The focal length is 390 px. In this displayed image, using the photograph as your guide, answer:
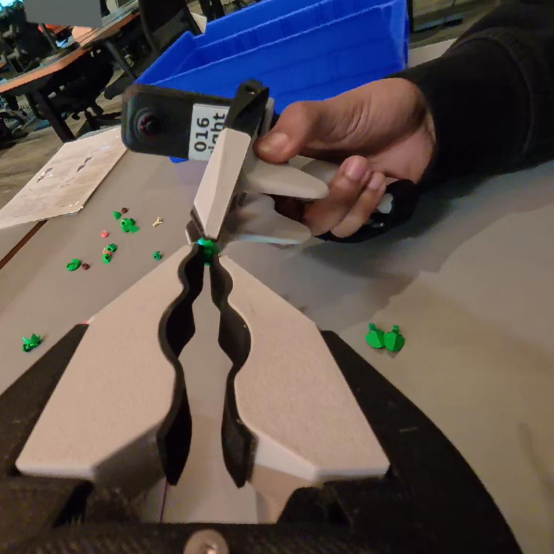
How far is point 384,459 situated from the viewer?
0.069 meters

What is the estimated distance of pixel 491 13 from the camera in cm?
30.3

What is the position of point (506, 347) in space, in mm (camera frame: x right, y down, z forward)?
(113, 37, 219)

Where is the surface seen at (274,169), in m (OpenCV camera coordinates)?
(-0.004, -0.053, 0.199)

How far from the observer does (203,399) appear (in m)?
0.237

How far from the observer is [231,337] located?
0.347 feet

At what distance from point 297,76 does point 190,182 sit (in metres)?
0.159

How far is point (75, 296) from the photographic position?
0.355 meters

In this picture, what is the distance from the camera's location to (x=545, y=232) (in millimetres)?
267

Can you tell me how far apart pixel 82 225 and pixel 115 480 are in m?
0.469

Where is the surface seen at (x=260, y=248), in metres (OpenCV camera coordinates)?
(-0.017, -0.023, 0.330)

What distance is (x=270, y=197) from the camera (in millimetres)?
243

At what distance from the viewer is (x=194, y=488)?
19.9 centimetres

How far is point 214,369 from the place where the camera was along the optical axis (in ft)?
0.828

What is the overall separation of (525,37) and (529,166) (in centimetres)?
8.3

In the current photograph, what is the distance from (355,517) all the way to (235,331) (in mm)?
54
